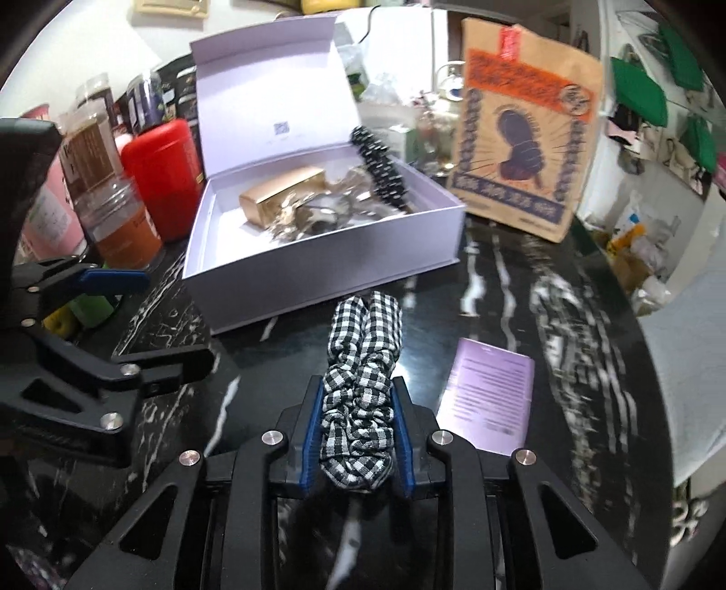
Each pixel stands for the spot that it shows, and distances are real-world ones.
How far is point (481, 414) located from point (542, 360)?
79 millimetres

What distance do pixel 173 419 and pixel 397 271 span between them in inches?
8.16

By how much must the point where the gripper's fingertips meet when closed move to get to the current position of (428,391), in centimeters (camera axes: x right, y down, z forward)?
(4.3, 1.4, 3.5)

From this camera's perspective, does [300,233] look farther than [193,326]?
Yes

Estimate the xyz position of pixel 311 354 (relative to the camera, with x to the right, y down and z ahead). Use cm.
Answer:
(-3.2, 3.1, 18.8)

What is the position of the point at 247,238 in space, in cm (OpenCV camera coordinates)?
(-12.2, -7.8, 28.5)

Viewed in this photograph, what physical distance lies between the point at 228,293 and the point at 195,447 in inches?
4.28

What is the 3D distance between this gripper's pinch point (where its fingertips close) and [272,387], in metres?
0.072

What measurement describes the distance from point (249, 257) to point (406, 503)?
0.572ft

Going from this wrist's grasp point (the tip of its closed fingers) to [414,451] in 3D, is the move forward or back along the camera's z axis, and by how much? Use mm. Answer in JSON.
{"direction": "back", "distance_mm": 55}

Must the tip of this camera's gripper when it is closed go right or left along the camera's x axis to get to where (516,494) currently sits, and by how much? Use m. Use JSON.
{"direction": "right", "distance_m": 0.041}

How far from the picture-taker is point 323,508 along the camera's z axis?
0.120 m

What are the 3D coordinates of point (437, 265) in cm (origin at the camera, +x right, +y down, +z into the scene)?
(7.1, -4.0, 23.9)

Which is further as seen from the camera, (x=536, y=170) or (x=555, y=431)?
(x=536, y=170)

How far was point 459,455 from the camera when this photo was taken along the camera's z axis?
6.8cm

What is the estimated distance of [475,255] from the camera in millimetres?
253

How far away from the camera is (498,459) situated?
6.8cm

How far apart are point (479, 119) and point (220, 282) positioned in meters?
0.288

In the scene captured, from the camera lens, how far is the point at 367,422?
0.314 feet

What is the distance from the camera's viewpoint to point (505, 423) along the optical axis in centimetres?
13.0

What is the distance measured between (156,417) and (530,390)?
0.263 m

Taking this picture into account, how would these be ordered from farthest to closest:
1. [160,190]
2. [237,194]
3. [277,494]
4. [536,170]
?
1. [237,194]
2. [160,190]
3. [536,170]
4. [277,494]

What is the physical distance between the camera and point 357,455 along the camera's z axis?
0.089 meters

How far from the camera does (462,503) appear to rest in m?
0.050

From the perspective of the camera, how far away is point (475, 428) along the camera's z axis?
13.1 centimetres

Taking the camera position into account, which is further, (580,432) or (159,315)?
(159,315)

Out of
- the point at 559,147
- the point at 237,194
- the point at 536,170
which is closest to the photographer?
the point at 559,147
